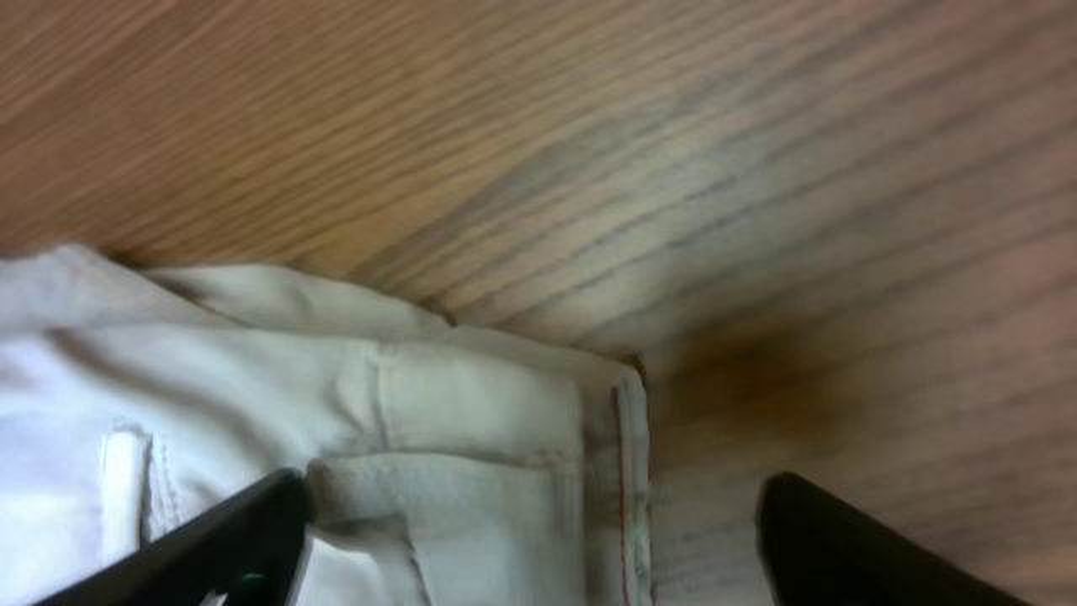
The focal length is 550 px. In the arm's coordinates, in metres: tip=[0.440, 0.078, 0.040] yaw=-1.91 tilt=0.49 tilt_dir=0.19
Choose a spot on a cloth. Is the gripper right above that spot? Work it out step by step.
Cloth: pixel (196, 377)
Going straight down, the gripper lands at: (576, 442)
Error right in the image ~ -0.112 m
Error up in the image ~ 0.011 m
Image right, in the arm's axes = (cos(yaw), sin(yaw)) = (cos(-1.91), sin(-1.91)) = (-0.333, -0.943)
Image up, in the arm's axes = (-sin(yaw), cos(yaw)) = (0.943, -0.333)
Move = error right * image right + error up * image up = -0.112 * (-0.333, -0.943) + 0.011 * (0.943, -0.333) = (0.048, 0.102) m
Target = tip + move = (0.440, 0.078) + (0.048, 0.102) = (0.488, 0.180) m
Length of the move = sqrt(0.048**2 + 0.102**2) = 0.113 m
Lined up (within 0.02 m)? 0.113 >= 0.02, so no
